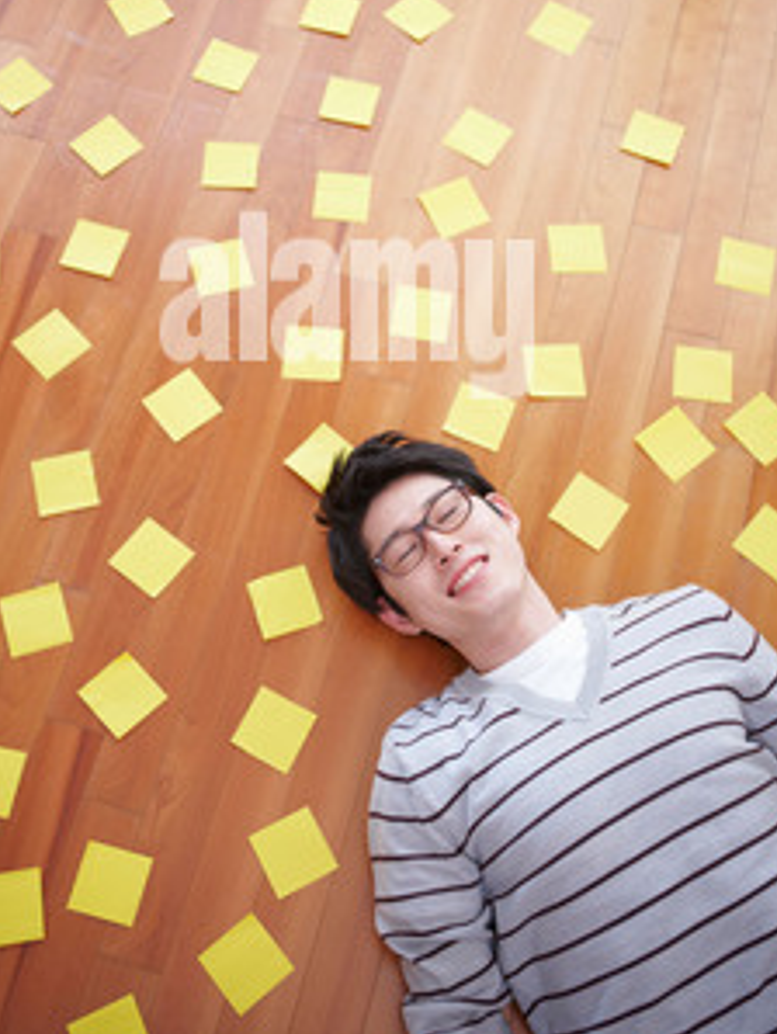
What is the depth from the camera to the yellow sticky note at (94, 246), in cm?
206.8
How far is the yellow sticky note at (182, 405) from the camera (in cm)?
195.1
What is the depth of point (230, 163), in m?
2.129
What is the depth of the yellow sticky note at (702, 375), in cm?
197.5
